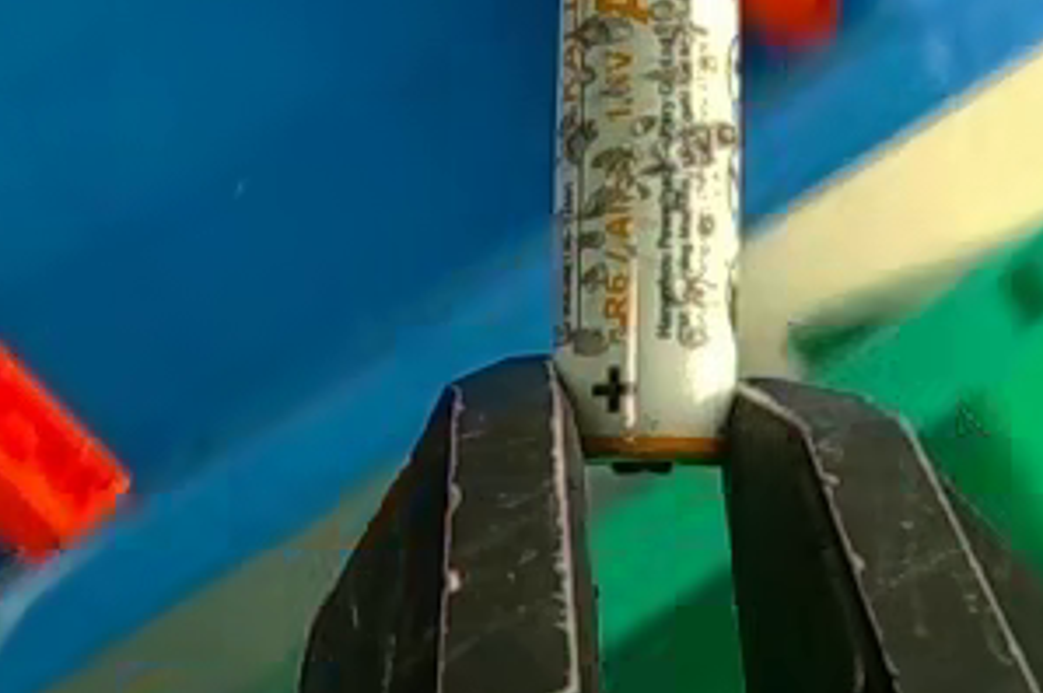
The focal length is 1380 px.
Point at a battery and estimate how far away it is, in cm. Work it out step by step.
Pixel: (652, 148)
Edge pixels: (558, 152), (740, 152)
Size in the image = 740 − 558 = 182 px
True size ≈ 1.5 cm
Distance from the camera = focal length × true size ÷ size in the image = 1380 × 1.5 ÷ 182 = 11.4 cm
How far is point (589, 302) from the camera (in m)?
0.107
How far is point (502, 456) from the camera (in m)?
0.089
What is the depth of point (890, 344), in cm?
14.4
